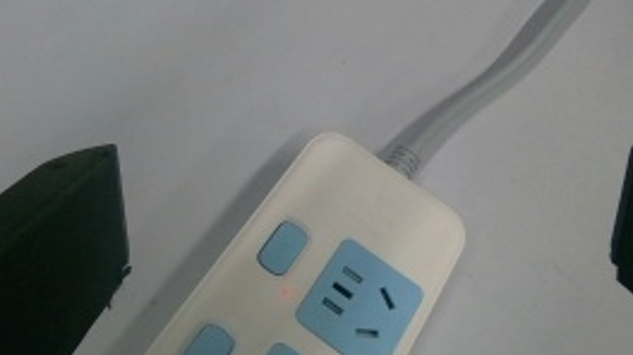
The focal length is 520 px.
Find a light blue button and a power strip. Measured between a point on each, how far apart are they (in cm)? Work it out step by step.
Light blue button: pixel (284, 245), depth ≈ 18.3 cm
Power strip: pixel (288, 339), depth ≈ 17.1 cm
Difference in the image plane ≈ 2.8 cm
Depth difference = 18.3 - 17.1 = 1.2 cm
Total distance = √(difference in the image plane² + depth difference²) = √(2.8² + 1.2²) = 3.0 cm
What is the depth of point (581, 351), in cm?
21.5
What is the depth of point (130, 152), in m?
0.22
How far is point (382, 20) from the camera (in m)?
0.27
